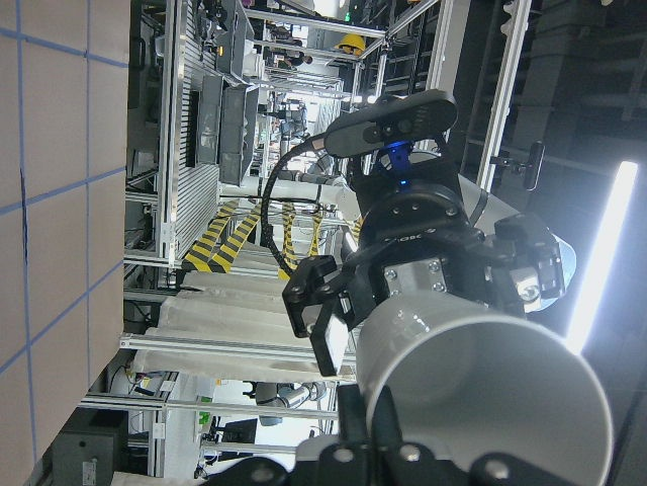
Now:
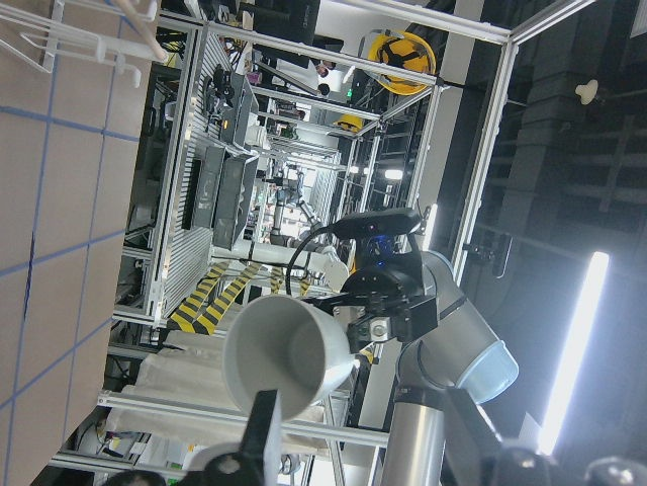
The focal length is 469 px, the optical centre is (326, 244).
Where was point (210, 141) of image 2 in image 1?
[206, 71]
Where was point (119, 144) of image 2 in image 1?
[106, 71]
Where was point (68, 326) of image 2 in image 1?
[77, 270]
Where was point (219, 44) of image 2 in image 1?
out of view
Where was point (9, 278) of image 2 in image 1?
[2, 221]
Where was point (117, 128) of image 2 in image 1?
[102, 51]
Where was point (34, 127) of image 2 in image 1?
[4, 45]
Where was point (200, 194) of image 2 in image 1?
[202, 129]
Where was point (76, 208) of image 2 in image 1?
[67, 142]
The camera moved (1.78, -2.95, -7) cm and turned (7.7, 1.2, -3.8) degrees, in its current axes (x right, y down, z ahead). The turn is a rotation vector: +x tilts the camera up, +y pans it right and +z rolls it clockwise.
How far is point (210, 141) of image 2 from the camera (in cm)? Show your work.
In image 1: (206, 71)
Lens distortion: small
With the camera's turn undone = (206, 71) rotated by (-7.7, -1.2, 3.8) degrees = (210, 131)
Shift in y = 131 − 141 = -10 px
Pixels from centre = 131 − 244 = -113 px
Depth = (focal length × move down − pixels from centre × move ahead) / shift = (469 × (-2.95) − (-113) × (-7)) / (-10) = (-1383.55 − 791) / (-10) = -2174.55 / (-10) = 217.5 cm
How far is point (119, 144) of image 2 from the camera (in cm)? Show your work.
In image 1: (106, 71)
Lens distortion: small
With the camera's turn undone = (106, 71) rotated by (-7.7, -1.2, 3.8) degrees = (113, 124)
Shift in y = 124 − 144 = -20 px
Pixels from centre = 124 − 244 = -120 px
Depth = (focal length × move down − pixels from centre × move ahead) / shift = (469 × (-2.95) − (-120) × (-7)) / (-20) = (-1383.55 − 840) / (-20) = -2223.55 / (-20) = 111.2 cm
